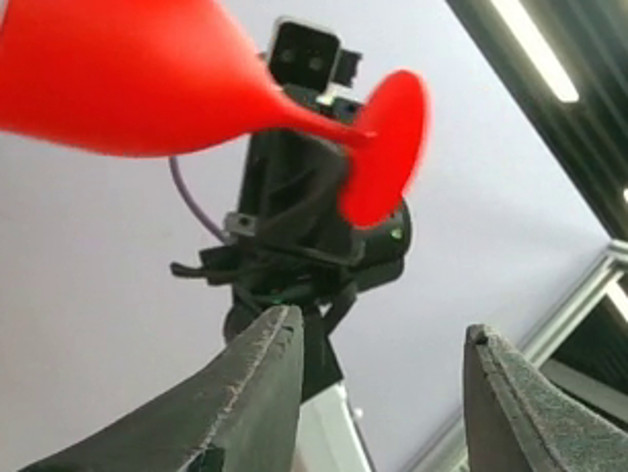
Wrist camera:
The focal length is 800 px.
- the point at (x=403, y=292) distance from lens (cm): 97.1
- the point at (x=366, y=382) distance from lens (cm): 97.3
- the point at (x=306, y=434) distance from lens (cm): 59.1
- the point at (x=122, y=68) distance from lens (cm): 28.5
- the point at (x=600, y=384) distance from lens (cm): 482.4
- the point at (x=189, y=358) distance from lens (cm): 89.8
